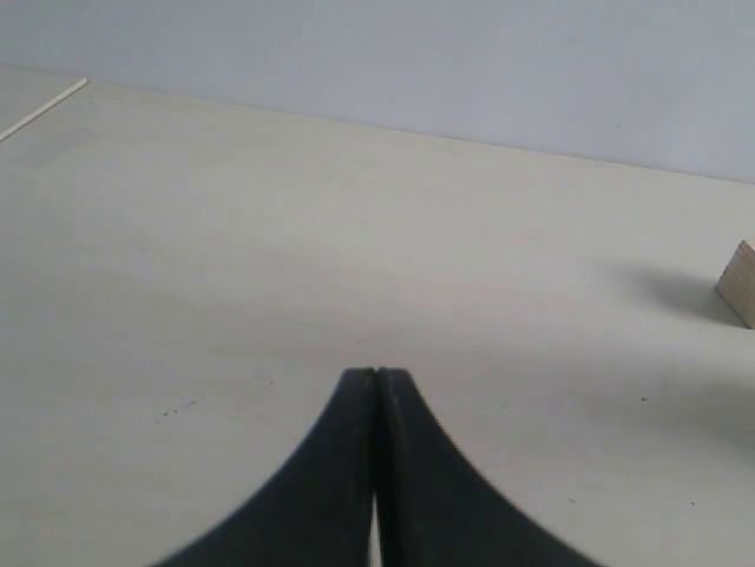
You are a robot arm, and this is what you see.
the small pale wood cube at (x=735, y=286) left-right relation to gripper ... right
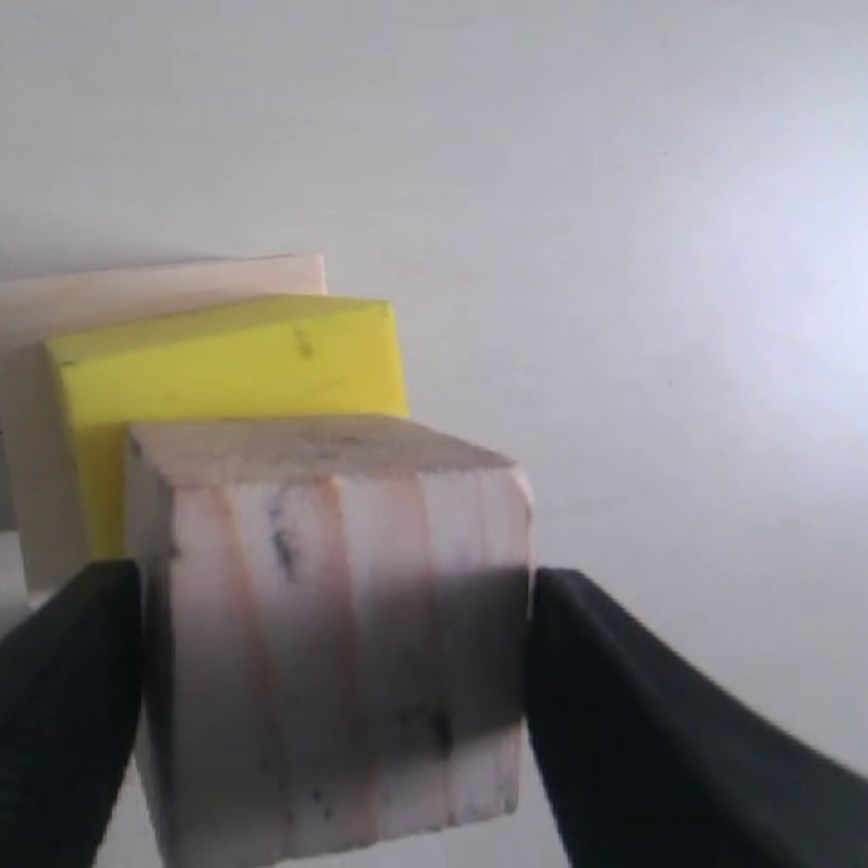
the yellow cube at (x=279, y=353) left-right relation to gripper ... left
